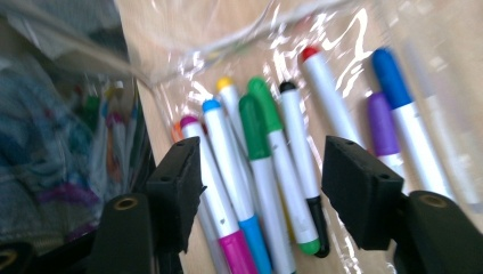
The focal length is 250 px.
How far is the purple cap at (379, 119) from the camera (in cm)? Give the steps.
True size ≈ 4.7 cm
Edge pixels: (373, 93), (388, 154)
Size in pixels = √((388 - 373)² + (154 - 93)²) = 63 px
Distance from the camera = focal length × true size / size in pixels = 250 × 4.7 / 63 = 18.7 cm
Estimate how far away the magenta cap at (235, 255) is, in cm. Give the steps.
True size ≈ 1.6 cm
Edge pixels: (227, 259), (248, 251)
Size in pixels = √((248 - 227)² + (259 - 251)²) = 22 px
Distance from the camera = focal length × true size / size in pixels = 250 × 1.6 / 22 = 18.2 cm
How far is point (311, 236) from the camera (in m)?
0.17
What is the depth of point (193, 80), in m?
0.21
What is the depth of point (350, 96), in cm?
19.8
